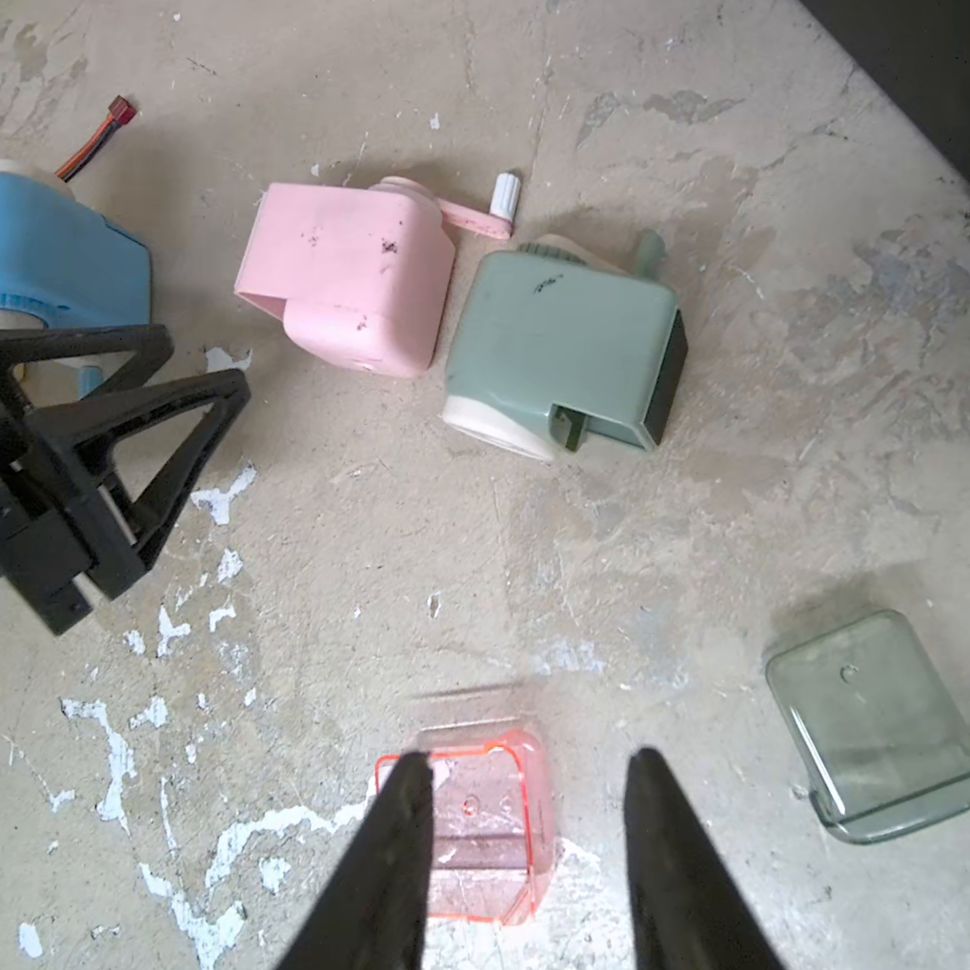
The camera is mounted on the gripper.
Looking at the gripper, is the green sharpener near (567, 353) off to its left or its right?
Right

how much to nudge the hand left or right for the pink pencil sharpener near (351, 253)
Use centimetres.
Left: 7.2 centimetres

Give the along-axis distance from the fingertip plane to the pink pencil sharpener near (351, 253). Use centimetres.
Roughly 20.1 centimetres

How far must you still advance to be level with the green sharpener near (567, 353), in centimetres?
Roughly 14.8 centimetres

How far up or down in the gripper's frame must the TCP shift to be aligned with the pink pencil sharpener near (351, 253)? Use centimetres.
Up: 2.8 centimetres

